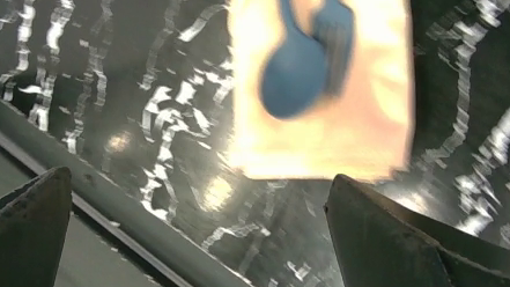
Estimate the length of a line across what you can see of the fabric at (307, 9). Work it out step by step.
Real span ≈ 8.9 cm
Edge pixels: (230, 13), (406, 6)
Span in pixels = √((406 − 230)² + (13 − 6)²) = 176 px
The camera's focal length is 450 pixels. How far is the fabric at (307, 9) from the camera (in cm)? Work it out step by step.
Depth = focal length × real span / span in pixels = 450 × 8.9 / 176 = 22.8 cm
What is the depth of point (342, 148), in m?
0.220
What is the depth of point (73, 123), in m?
0.345
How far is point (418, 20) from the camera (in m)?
0.222
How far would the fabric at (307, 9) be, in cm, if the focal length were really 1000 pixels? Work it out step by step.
Depth = focal length × real span / span in pixels = 1000 × 8.9 / 176 = 50.6 cm
